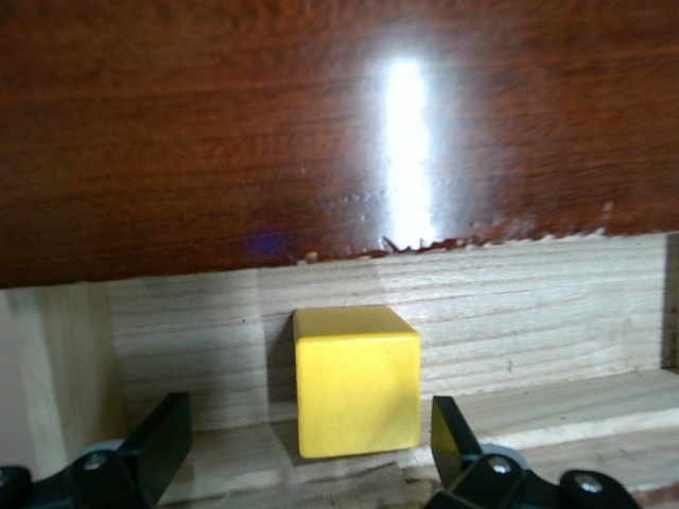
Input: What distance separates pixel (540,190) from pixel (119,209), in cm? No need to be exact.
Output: Around 12 cm, point to point.
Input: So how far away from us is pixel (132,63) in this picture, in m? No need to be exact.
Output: Depth: 0.10 m.
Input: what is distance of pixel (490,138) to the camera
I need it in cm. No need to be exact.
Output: Roughly 11 cm.
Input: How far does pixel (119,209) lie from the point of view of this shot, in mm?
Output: The camera is 105 mm from pixel (119,209).
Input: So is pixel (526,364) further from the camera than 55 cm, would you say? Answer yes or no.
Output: No.
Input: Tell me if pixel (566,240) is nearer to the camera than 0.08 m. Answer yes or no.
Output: No.
